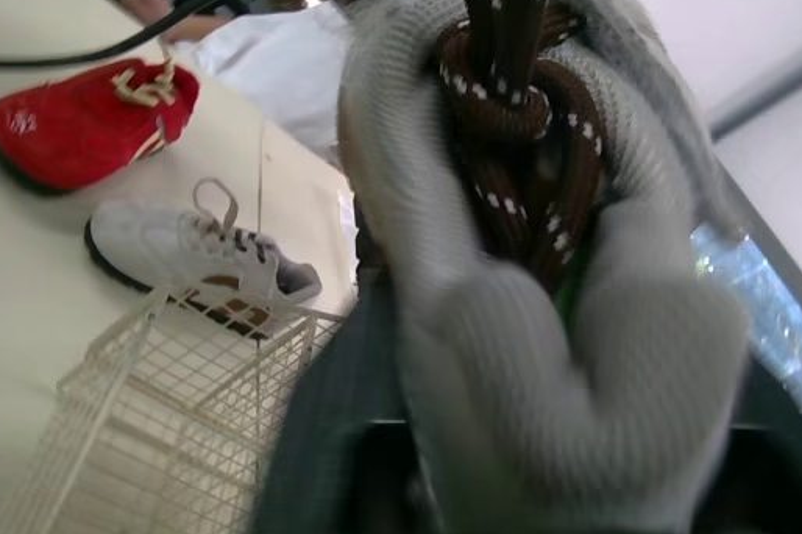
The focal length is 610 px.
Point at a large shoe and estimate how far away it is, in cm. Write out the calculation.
Location: (61, 138)
Opposite edges: (80, 74), (110, 174)
Size in the image = sqrt((110 - 80)**2 + (174 - 74)**2) = 104 px
Actual size ~ 7.0 cm
Depth = focal length * actual size / size in the image = 610 * 7.0 / 104 = 41.1 cm
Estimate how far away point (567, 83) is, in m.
0.07
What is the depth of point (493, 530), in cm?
6.7
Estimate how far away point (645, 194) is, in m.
0.07
